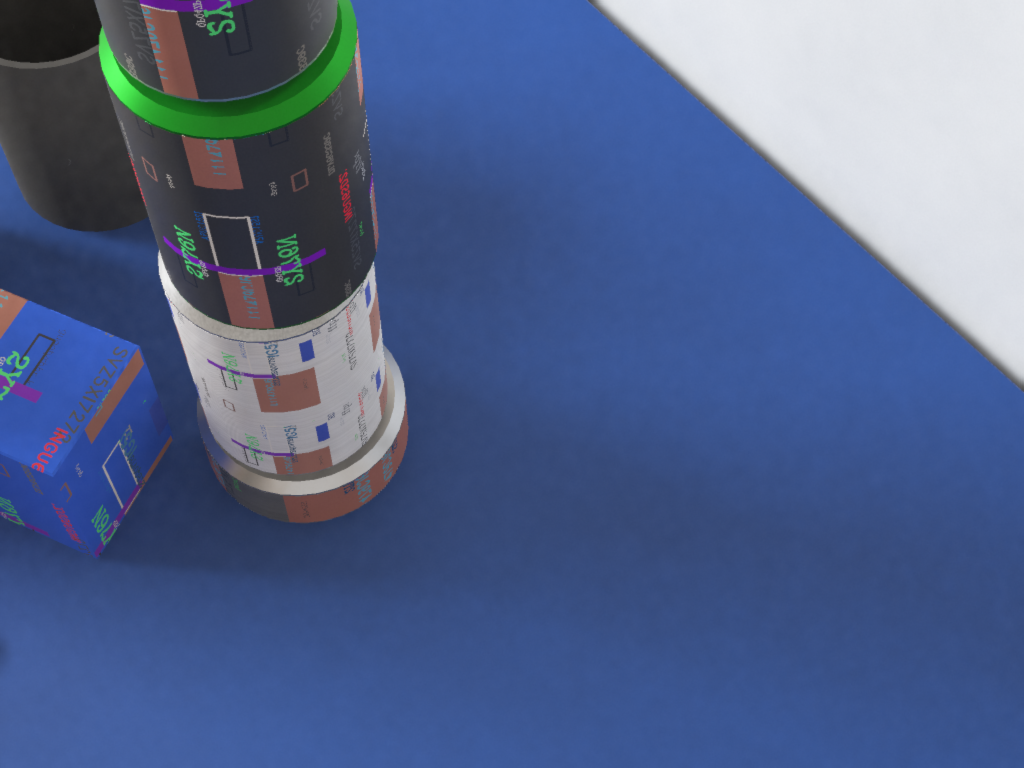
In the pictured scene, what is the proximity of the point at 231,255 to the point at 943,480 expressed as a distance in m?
0.333

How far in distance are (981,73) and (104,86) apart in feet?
1.147

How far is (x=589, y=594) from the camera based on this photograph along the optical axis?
0.644 meters

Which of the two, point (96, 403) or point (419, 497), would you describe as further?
point (419, 497)

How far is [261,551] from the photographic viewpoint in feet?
2.138

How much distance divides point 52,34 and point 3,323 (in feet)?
0.566

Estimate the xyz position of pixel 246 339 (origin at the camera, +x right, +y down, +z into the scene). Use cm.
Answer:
(-8.9, -1.5, 53.7)

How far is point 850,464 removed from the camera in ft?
2.214

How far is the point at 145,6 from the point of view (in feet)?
1.335

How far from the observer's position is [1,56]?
70.4 centimetres

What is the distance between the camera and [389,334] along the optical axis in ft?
2.308

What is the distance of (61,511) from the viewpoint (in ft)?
2.014

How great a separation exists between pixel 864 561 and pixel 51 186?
1.263 feet

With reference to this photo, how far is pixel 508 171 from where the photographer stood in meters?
0.748

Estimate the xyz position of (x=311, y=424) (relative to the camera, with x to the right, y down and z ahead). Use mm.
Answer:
(-75, 15, 593)

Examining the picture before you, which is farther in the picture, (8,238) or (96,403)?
(8,238)
